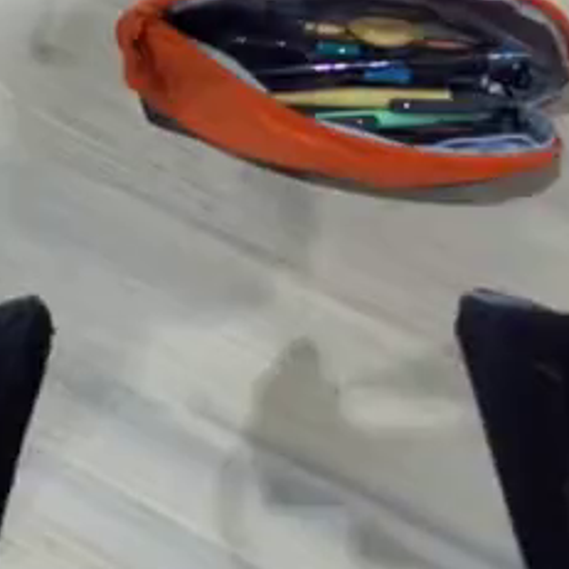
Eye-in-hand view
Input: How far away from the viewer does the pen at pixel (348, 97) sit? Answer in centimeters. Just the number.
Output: 46
